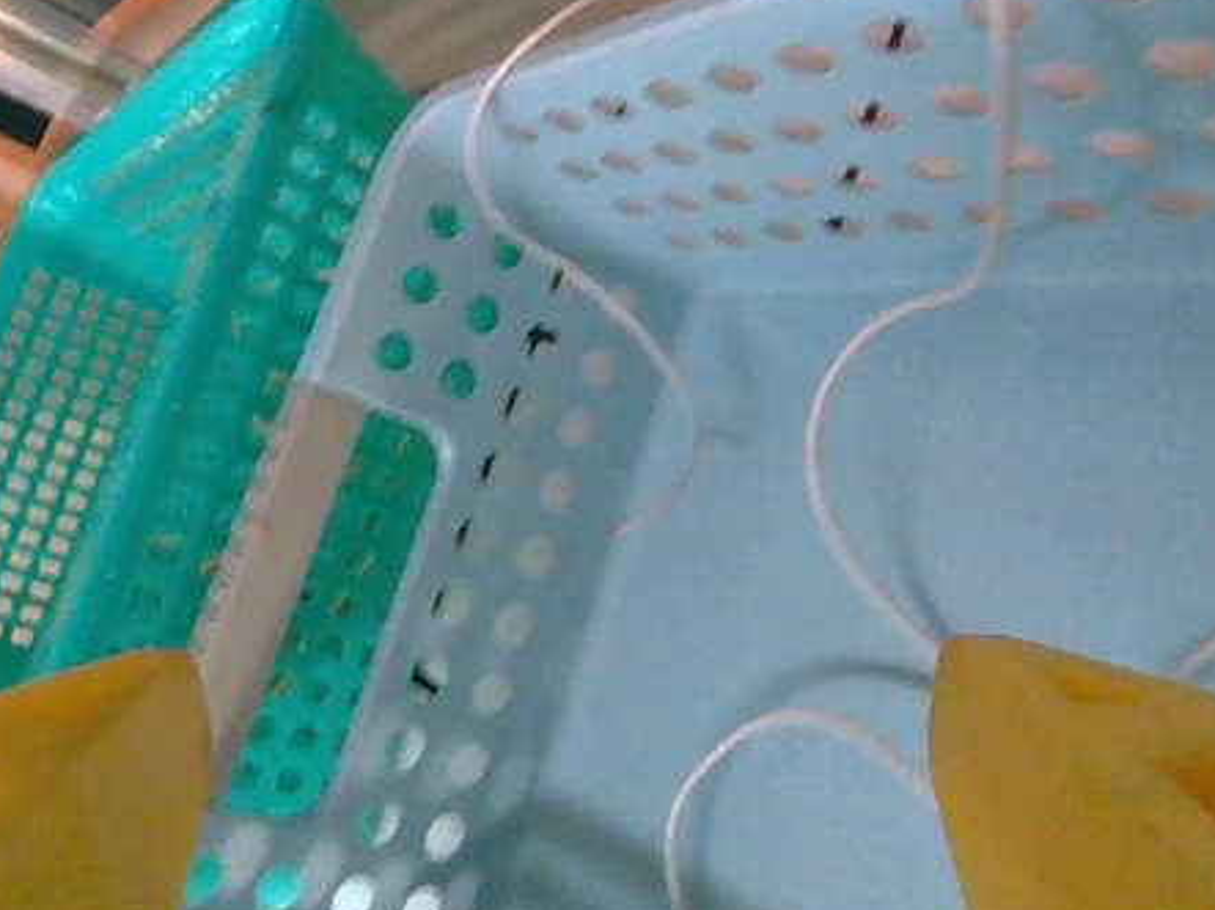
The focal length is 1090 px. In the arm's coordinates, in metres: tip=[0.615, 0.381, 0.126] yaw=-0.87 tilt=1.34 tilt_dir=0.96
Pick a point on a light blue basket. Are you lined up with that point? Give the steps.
Light blue basket: at (1098, 455)
Spot straight below the gripper: (1131, 903)
Gap right in the image ≈ 0.021 m, ignoring height (the point only appears left of the landing spot because of the viewpoint)
Gap up in the image ≈ 0.059 m
Image right, in the arm's axes = (cos(yaw), sin(yaw)) = (cos(-0.87), sin(-0.87)) = (0.645, -0.764)
Image up, in the arm's axes = (-sin(yaw), cos(yaw)) = (0.764, 0.645)
Move = gap right × image right + gap up × image up = 0.021 × (0.645, -0.764) + 0.059 × (0.764, 0.645) = (0.059, 0.022) m
Target = tip + move = (0.615, 0.381) + (0.059, 0.022) = (0.674, 0.403) m
Distance to move = √(0.059² + 0.022²) = 0.063 m
Lined up (within 0.02 m)? 0.063 ≥ 0.02, so no
